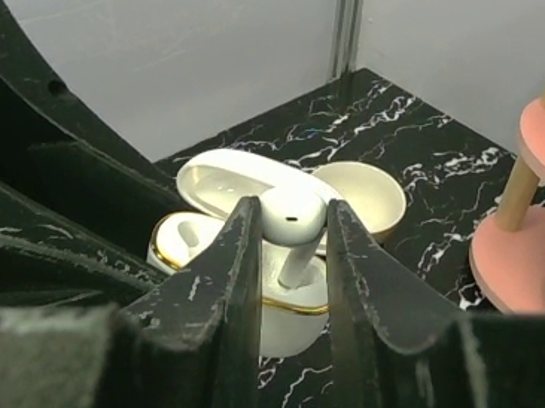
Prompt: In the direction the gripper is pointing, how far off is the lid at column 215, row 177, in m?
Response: 0.016 metres

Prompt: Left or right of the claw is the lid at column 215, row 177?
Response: left

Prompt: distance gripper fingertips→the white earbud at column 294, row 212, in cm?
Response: 0.9 centimetres

